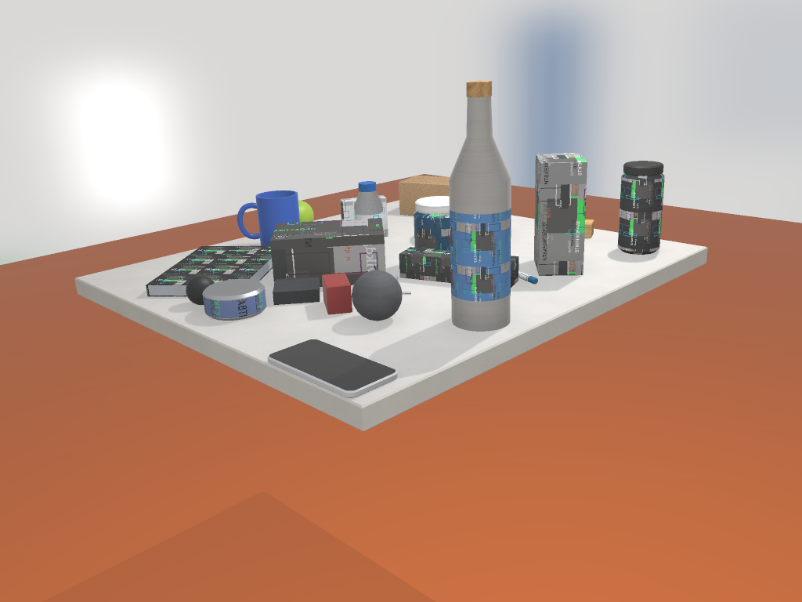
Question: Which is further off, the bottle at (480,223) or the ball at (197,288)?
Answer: The ball sits farther back.

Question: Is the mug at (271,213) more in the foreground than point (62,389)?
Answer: yes

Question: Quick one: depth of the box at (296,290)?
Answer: Roughly 1103 millimetres from the viewpoint.

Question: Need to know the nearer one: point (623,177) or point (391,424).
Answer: Point (623,177) is closer to the camera.

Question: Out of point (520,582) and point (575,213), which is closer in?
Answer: The nearer one is point (575,213).

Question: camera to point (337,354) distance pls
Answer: Maybe 904 millimetres.

